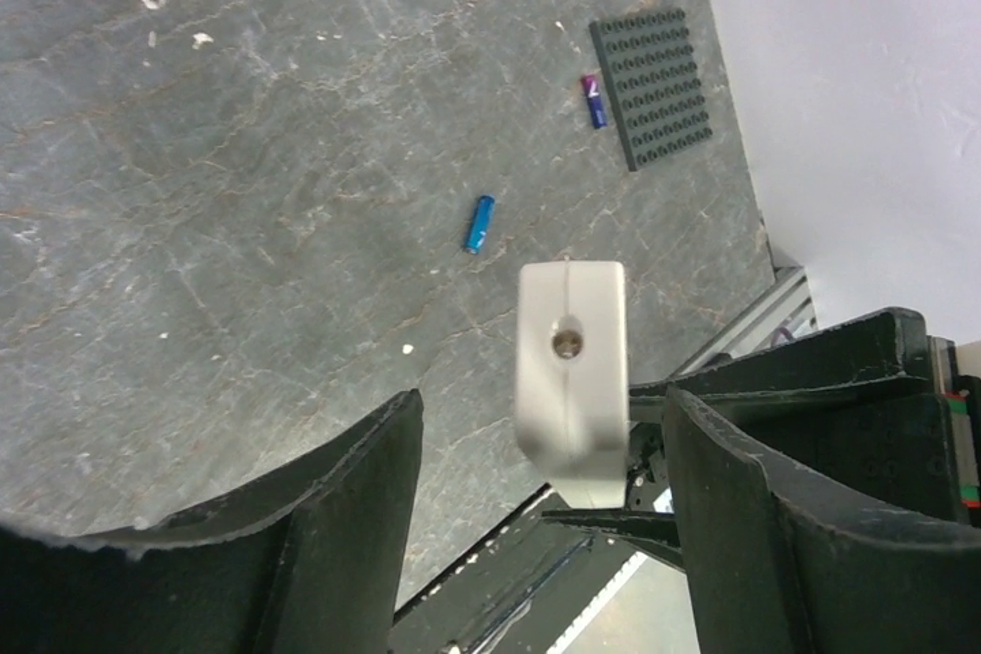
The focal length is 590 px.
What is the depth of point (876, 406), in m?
0.173
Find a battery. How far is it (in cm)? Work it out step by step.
Pixel: (484, 210)
Endpoints: (471, 254), (488, 195)
Size in pixels = √((488 - 471)² + (254 - 195)²) = 61 px
Actual size ≈ 4.4 cm
Distance from the camera = focal length · actual size / size in pixels = 590 · 4.4 / 61 = 42.6 cm
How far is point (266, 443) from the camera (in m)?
0.327
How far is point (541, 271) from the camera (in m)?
0.116
